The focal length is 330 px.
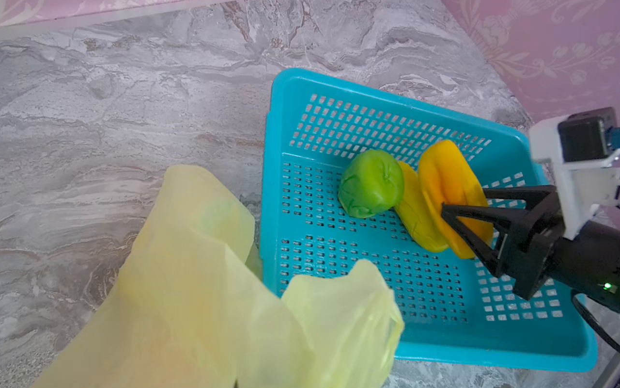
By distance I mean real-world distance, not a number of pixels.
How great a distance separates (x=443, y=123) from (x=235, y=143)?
0.26 meters

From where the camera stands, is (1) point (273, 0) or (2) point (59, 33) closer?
(2) point (59, 33)

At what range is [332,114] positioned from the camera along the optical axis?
401 millimetres

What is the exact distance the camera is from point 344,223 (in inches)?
17.09

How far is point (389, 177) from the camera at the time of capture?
0.40 metres

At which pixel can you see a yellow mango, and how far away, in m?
[415,219], 0.431 m

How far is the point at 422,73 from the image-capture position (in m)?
0.62

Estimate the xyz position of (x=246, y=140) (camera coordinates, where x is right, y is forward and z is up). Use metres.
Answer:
(-0.086, 0.422, 0.065)

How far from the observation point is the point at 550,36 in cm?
70.2

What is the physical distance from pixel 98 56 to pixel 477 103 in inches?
24.68

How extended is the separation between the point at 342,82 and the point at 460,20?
57.2 centimetres

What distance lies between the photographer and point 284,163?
16.94 inches

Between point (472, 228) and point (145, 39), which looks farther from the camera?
point (145, 39)

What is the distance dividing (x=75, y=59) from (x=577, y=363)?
624 millimetres

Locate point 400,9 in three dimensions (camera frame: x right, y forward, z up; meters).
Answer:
(0.167, 0.678, 0.331)

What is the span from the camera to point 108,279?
0.29 meters

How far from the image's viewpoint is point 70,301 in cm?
27.4

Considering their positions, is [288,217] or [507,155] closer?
[288,217]
